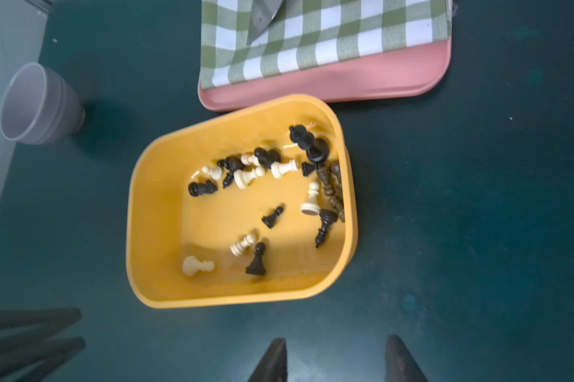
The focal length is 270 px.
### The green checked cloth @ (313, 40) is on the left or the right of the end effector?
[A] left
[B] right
[A]

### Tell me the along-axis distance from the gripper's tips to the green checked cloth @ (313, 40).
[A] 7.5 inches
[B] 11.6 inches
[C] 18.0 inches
[B]

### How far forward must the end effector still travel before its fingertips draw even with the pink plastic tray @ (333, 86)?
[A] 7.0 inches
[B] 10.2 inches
[B]

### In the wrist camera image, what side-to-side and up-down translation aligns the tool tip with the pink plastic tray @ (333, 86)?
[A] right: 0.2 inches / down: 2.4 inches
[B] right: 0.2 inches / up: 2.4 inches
[B]

